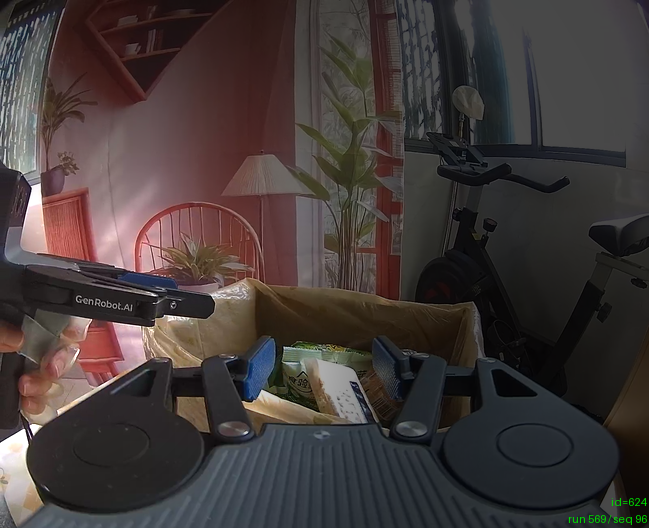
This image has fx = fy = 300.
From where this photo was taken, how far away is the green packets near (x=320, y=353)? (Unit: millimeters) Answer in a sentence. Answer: Its depth is about 291mm.
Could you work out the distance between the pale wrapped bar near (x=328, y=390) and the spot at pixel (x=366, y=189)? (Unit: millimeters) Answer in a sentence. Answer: It comes to 827mm.
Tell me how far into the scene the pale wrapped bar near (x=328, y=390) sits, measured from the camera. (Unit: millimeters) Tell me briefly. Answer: Somewhere near 228mm.
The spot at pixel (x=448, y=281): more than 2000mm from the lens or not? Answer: No
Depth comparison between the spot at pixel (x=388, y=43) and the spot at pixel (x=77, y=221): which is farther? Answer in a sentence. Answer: The spot at pixel (x=388, y=43) sits farther back.
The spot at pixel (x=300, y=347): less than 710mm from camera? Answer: Yes
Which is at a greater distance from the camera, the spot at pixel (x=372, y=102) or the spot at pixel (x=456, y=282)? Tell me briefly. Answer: The spot at pixel (x=456, y=282), I'd say.
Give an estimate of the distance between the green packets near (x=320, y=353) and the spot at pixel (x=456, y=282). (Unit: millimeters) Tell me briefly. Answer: Estimated: 969mm.
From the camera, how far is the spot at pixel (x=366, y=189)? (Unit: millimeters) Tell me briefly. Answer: Around 963mm.
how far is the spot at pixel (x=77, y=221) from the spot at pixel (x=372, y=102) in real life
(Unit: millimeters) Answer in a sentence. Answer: They're about 1008mm apart.
